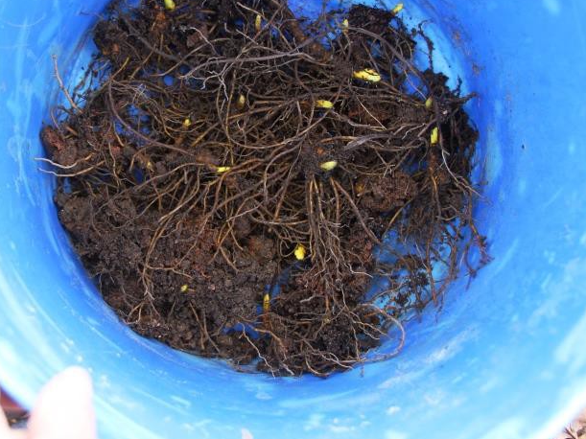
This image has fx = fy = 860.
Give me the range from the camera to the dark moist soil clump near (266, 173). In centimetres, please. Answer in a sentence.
I'd say 39.6 centimeters.
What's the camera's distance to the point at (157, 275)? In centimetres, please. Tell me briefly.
Estimated at 38.9 centimeters.
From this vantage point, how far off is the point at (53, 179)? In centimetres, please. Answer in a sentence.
The point at (53, 179) sits about 39.9 centimeters away.
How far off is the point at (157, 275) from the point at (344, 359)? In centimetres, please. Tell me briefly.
About 9.3 centimeters, straight-line.
